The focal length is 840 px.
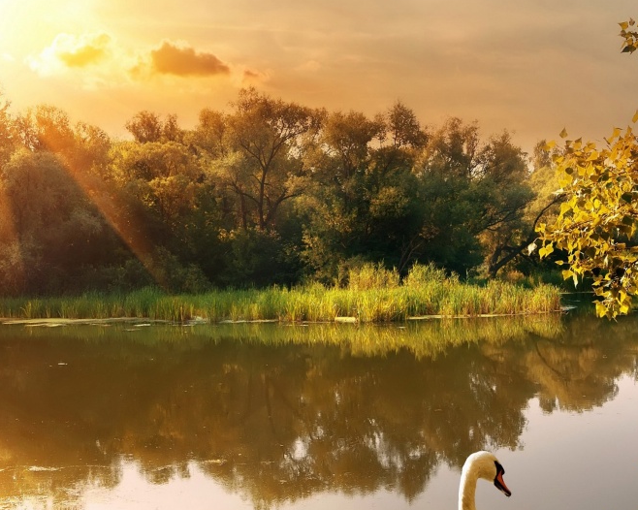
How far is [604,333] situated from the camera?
702 inches

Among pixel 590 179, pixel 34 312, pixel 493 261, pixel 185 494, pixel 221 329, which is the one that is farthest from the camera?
pixel 493 261

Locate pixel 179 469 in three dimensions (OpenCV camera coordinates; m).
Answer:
(-1.32, 2.04, 7.76)

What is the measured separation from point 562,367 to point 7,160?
68.3 feet

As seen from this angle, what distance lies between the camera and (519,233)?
3009cm

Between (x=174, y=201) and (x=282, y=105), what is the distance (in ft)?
24.5

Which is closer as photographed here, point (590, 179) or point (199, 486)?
point (590, 179)

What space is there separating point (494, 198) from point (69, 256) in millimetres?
14827

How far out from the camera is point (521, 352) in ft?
48.2

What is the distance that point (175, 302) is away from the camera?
23.2 m

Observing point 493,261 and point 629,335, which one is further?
point 493,261

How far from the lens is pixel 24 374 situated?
13.2 m

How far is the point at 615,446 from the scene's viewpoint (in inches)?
316

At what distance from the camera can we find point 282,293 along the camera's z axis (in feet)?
75.5

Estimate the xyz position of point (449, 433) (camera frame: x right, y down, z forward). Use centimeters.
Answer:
(138, 189, 879)

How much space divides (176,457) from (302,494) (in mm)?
1878

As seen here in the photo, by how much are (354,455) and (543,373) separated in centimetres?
512

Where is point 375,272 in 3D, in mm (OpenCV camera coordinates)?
(1632, 545, 24456)

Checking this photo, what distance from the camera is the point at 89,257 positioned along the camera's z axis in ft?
91.8

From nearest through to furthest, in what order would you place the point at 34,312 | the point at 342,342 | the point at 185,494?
the point at 185,494 → the point at 342,342 → the point at 34,312

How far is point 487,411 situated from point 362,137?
73.1 ft

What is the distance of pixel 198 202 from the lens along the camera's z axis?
29397mm

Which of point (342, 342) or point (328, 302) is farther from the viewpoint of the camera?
point (328, 302)
